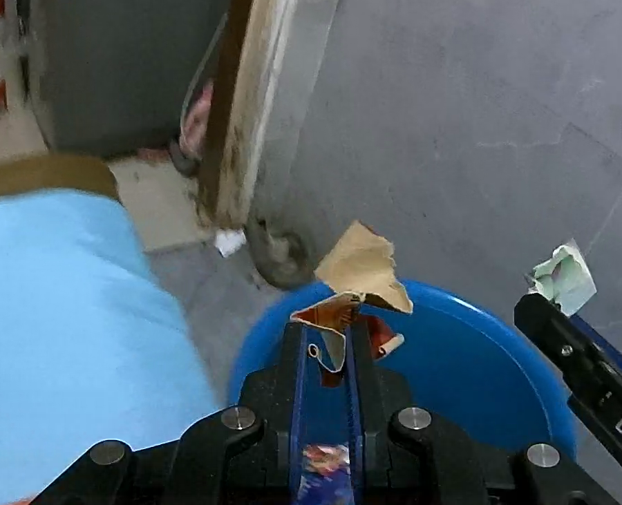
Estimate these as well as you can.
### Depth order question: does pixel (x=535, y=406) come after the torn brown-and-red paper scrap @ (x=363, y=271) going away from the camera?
yes

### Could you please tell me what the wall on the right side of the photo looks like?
It is a plain grey wall with some faint marks on it.

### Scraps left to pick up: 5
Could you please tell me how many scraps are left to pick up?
There are 5 scraps left to pick up.

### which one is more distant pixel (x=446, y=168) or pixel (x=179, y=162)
pixel (x=179, y=162)

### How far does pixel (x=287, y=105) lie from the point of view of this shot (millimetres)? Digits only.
827

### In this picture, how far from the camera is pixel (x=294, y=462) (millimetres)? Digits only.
71

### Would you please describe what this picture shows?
A black gripper holds a torn, crumpled scrap of brown and red material over a round blue container, with a grey wall behind it and something light blue on the left.

